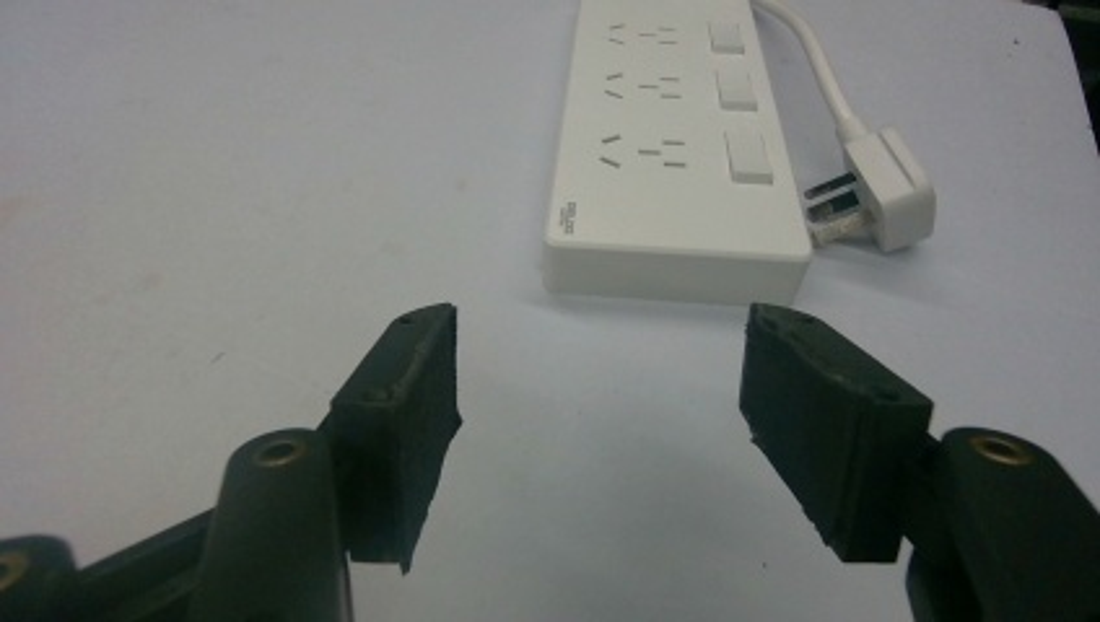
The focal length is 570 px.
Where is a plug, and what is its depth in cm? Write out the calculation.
Pixel: (875, 200)
Edge pixels: (865, 132), (873, 235)
Span in the image = sqrt((873 - 865)^2 + (235 - 132)^2) = 103 px
Actual span: about 3.7 cm
Depth = focal length * actual span / span in the image = 570 * 3.7 / 103 = 20.5 cm
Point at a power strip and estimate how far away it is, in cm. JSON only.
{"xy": [673, 226], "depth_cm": 18.5}
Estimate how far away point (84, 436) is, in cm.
17.0
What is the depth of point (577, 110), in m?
0.225
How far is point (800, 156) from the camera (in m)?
0.244
